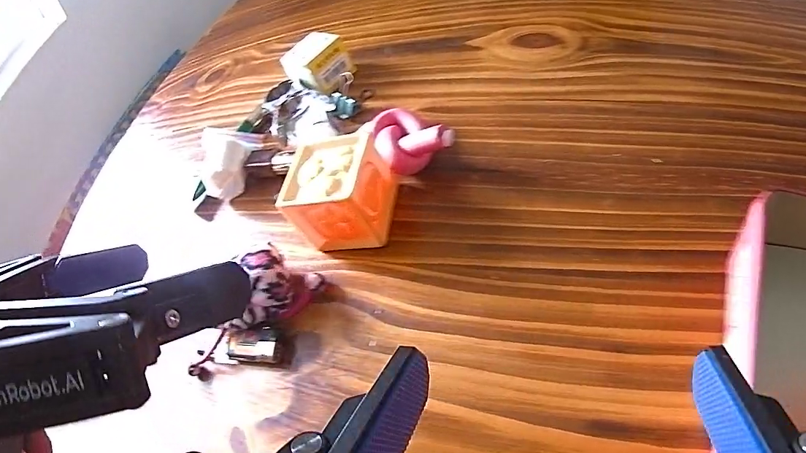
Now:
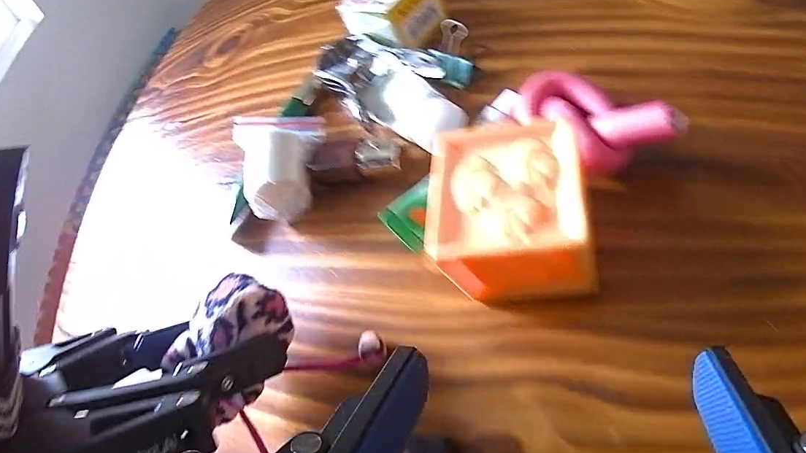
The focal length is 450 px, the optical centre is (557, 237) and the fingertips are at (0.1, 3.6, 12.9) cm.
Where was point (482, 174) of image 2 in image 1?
[315, 164]
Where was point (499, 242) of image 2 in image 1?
[311, 200]
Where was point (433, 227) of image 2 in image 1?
[282, 193]
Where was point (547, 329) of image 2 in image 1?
[350, 268]
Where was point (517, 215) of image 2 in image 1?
[324, 185]
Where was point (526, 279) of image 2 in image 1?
[335, 231]
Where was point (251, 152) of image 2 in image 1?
[209, 151]
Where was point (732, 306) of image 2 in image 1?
[468, 263]
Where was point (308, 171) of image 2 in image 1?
[244, 168]
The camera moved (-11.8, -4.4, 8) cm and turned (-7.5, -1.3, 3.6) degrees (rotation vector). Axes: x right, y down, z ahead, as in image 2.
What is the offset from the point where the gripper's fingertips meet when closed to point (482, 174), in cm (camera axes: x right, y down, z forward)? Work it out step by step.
Match in image 1: (315, 164)
Lens distortion: too large to triangulate
Depth ≈ 15.7 cm
Right of the camera = (x - centre x) × depth / focal length = (482 - 557) × 15.7 / 450 = -2.6 cm
Down from the camera = (y - centre y) × depth / focal length = (174 - 237) × 15.7 / 450 = -2.2 cm
Offset = (right, down, depth) - fingertips = (-2.6, -2.2, 15.7) - (0.1, 3.6, 12.9) = (-2.7, -5.8, 2.8) cm
Would closing now pinch that exact spot? no
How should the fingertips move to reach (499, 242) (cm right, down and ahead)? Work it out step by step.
Match in image 1: (311, 200)
Lens distortion: too large to triangulate
Depth ≈ 14.8 cm
Right of the camera = (x - centre x) × depth / focal length = (499 - 557) × 14.8 / 450 = -1.9 cm
Down from the camera = (y - centre y) × depth / focal length = (242 - 237) × 14.8 / 450 = 0.2 cm
Offset = (right, down, depth) - fingertips = (-1.9, 0.2, 14.8) - (0.1, 3.6, 12.9) = (-2.0, -3.4, 1.9) cm
Would closing now pinch that exact spot? no
